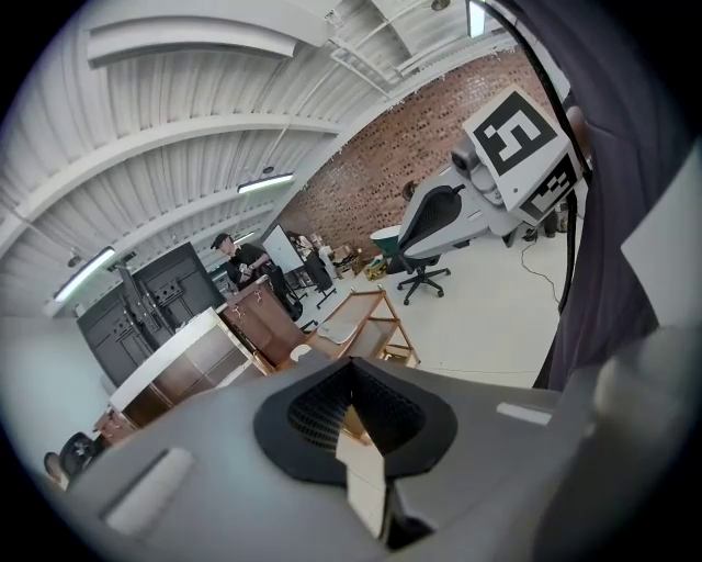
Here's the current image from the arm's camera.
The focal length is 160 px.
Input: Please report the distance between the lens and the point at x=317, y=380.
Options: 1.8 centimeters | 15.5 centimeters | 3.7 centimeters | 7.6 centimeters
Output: 7.6 centimeters
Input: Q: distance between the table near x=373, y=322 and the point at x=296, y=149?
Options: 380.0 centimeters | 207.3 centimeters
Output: 380.0 centimeters
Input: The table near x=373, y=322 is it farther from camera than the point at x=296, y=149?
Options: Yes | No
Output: No
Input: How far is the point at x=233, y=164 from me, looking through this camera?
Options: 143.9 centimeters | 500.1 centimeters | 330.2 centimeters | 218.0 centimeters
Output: 218.0 centimeters
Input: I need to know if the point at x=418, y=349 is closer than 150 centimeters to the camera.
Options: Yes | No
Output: Yes
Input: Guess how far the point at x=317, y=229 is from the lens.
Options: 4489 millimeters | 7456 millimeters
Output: 4489 millimeters
